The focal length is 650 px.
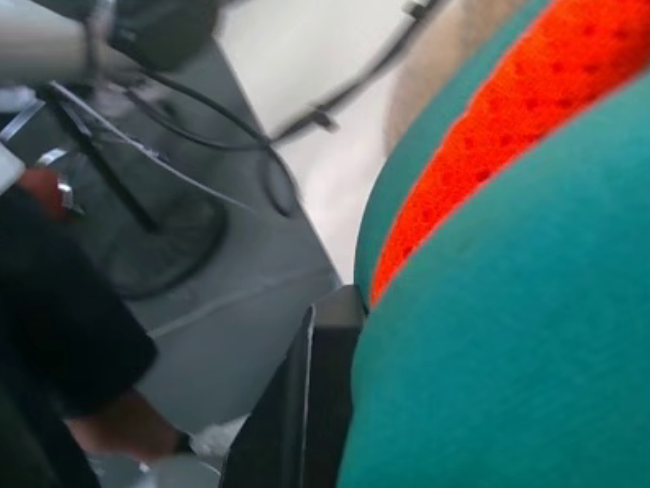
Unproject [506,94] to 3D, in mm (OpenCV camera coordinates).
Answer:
(17, -14, 60)

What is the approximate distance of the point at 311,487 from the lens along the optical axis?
0.060 metres

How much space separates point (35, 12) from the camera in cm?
31.6

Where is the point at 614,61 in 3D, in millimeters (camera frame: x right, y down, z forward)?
(26, -17, 58)

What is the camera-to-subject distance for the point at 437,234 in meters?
0.057

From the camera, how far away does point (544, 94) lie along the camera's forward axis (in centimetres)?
5.8

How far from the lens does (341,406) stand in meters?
0.065

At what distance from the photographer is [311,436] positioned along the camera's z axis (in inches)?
2.49

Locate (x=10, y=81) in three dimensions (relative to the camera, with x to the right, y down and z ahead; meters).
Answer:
(-0.156, -0.081, 0.327)

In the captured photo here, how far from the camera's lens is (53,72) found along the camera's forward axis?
33.1cm

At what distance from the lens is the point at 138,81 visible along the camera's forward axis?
0.352m

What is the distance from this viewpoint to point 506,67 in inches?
2.39
